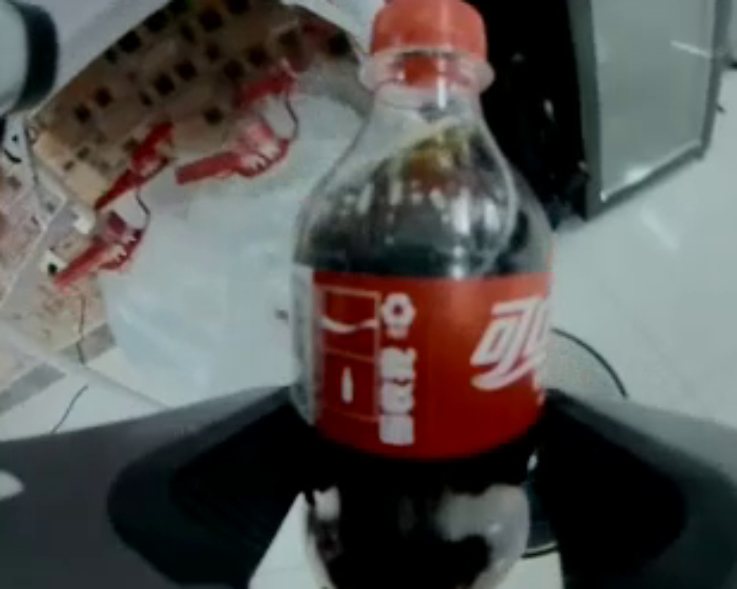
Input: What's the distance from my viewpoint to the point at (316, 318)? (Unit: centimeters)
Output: 9.0
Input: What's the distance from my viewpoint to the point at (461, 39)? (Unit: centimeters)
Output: 8.0
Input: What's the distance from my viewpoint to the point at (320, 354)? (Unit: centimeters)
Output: 9.2
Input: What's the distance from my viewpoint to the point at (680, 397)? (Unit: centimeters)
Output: 44.2
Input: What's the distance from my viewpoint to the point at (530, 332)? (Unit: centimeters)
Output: 8.5
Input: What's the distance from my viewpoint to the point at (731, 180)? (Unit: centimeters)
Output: 52.6
